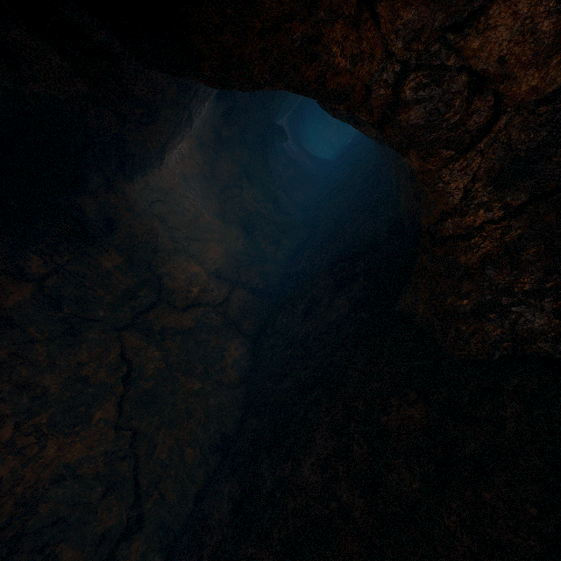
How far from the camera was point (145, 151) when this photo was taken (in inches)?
223

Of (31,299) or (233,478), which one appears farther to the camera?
(31,299)

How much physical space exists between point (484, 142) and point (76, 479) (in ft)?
20.1

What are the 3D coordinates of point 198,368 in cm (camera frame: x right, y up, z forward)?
(-166, -179, 569)

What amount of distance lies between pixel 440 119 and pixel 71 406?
19.0 feet

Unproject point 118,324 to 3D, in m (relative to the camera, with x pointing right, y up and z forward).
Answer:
(-2.98, -0.82, 5.17)

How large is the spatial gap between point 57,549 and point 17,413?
1.75 meters

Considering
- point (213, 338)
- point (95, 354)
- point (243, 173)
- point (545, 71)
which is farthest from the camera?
point (243, 173)

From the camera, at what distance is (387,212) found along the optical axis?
6.30 metres

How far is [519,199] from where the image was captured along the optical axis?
2086 mm

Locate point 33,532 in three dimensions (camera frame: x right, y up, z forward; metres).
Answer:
(-3.04, -3.11, 3.46)

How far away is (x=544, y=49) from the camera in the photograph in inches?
71.7

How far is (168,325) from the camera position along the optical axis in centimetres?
589

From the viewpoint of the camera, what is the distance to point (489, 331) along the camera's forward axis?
227cm

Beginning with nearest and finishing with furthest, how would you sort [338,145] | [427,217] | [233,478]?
[427,217] < [233,478] < [338,145]

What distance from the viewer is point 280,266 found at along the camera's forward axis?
888 centimetres

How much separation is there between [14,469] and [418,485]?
472cm

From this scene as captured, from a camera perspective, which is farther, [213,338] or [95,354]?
[213,338]

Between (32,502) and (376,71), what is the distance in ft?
19.5

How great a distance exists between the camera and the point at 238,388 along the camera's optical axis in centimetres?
545

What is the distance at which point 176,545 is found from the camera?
369cm

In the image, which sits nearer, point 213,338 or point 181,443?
point 181,443

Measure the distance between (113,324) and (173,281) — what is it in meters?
1.61
